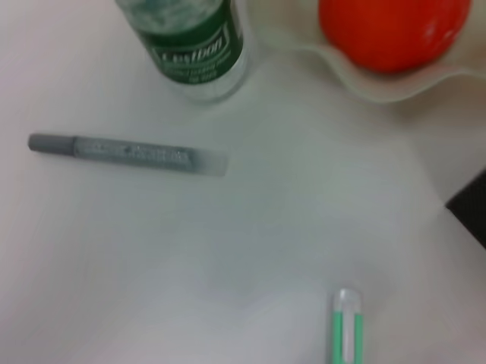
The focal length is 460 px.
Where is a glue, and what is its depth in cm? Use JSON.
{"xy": [129, 152], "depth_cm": 29.4}
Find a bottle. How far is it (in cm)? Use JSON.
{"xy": [201, 42], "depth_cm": 24.3}
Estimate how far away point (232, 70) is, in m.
0.28
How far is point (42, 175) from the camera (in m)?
0.31
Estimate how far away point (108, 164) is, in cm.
30.3
